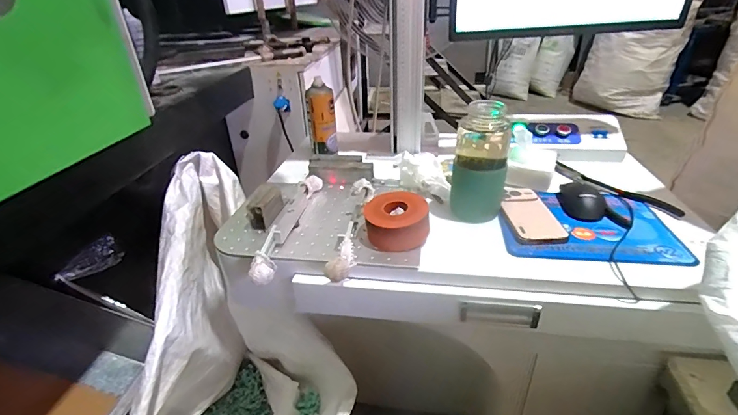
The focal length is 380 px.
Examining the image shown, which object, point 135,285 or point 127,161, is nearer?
point 127,161

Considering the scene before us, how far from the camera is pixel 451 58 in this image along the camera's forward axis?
2486mm

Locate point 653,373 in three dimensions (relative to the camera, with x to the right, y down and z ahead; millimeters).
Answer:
(409, 238, 551)

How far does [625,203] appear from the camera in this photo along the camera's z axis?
0.665 meters

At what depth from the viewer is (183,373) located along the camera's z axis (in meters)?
0.791

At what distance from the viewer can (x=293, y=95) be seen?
146.0 centimetres

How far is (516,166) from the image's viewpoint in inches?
27.82

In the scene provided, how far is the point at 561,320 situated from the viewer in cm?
52.6

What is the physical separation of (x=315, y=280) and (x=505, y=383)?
1.223 feet

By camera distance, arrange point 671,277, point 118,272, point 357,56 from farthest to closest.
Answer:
point 357,56 > point 118,272 > point 671,277

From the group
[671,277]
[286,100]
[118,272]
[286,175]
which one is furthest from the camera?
[286,100]

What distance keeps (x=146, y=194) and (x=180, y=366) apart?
1.368 ft

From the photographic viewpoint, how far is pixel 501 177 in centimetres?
61.7

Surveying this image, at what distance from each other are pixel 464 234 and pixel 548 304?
155 mm

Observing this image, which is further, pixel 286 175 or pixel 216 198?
pixel 216 198

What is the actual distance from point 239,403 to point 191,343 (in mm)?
316

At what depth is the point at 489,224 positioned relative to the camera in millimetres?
633

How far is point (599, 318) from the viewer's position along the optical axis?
517 mm

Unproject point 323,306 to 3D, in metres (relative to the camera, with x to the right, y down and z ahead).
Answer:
(-0.072, 0.157, 0.607)

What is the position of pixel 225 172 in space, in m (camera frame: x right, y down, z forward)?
(-0.385, -0.093, 1.029)

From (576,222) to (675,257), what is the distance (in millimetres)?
136

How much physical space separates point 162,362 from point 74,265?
1.121ft

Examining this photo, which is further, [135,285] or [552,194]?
[135,285]
